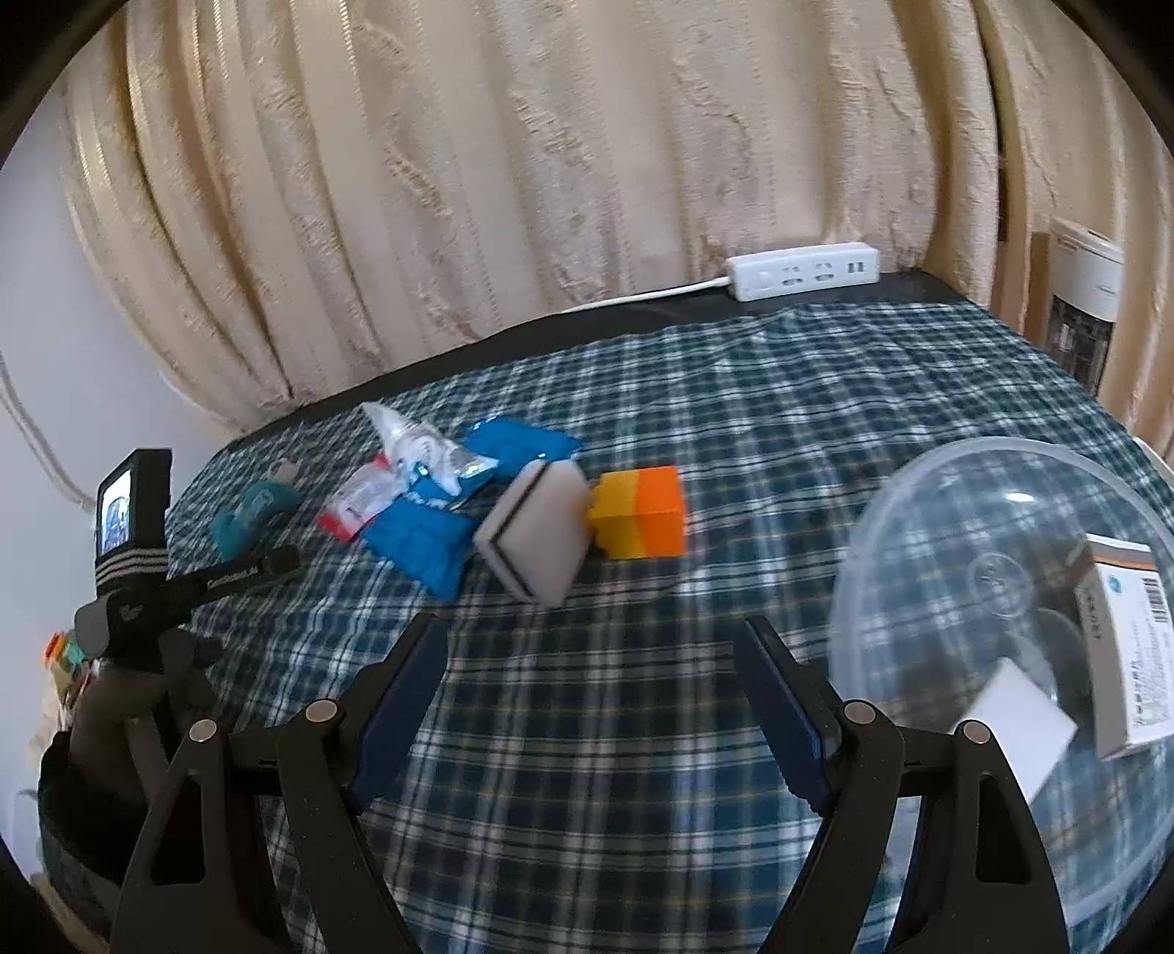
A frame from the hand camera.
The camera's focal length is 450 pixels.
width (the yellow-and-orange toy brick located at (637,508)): 0.044 metres
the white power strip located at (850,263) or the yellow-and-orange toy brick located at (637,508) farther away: the white power strip
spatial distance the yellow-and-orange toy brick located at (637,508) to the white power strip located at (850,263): 0.417 metres
